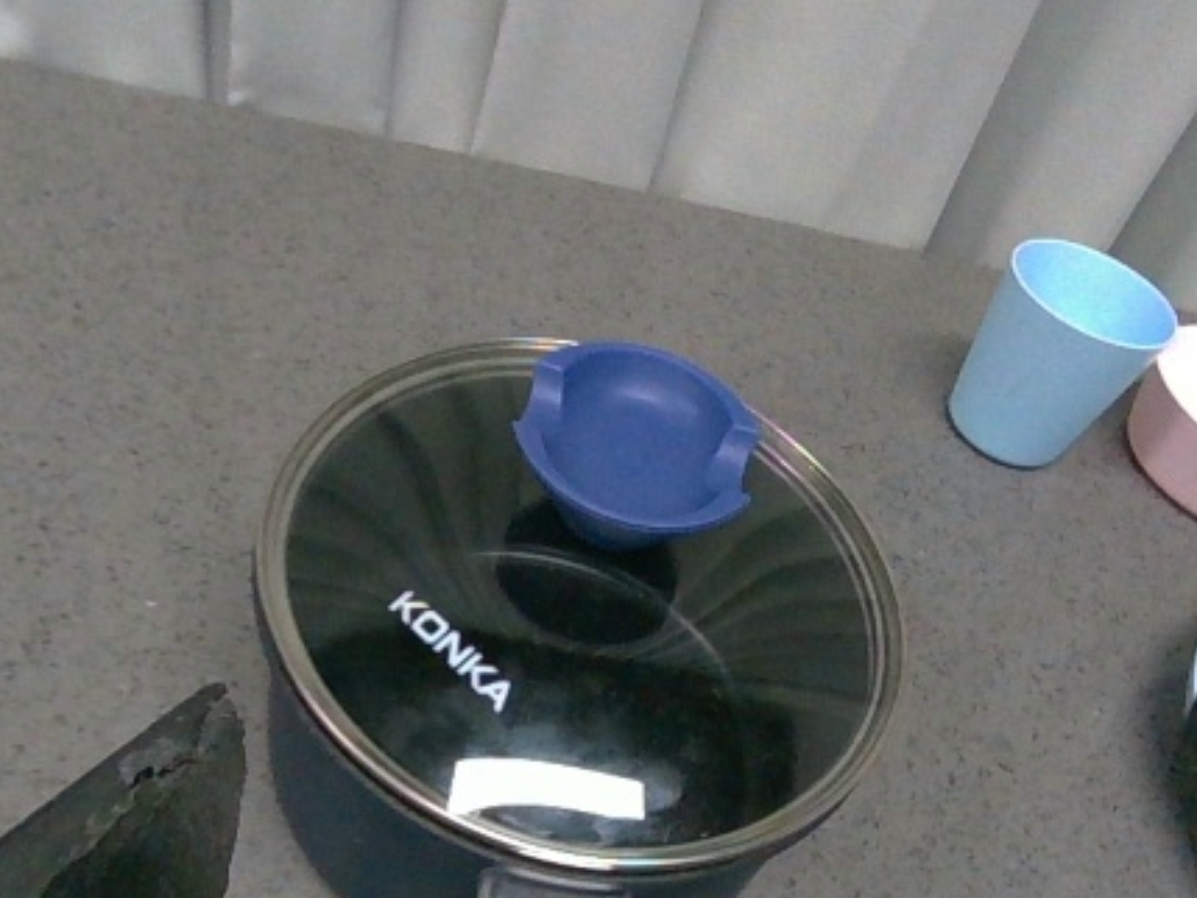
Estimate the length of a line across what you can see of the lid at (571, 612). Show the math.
Physical size ≈ 16.0 cm
Endpoints: (273, 500), (881, 730)
Size in the image = √((881 - 273)² + (730 - 500)²) = 650 px
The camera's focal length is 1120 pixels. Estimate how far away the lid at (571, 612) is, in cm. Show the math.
Depth = focal length · physical size / size in the image = 1120 · 16.0 / 650 = 27.6 cm
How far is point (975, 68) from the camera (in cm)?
56.6
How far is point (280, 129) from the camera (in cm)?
55.8
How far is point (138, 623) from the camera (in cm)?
33.9
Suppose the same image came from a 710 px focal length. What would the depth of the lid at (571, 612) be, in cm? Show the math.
Depth = focal length · physical size / size in the image = 710 · 16.0 / 650 = 17.5 cm
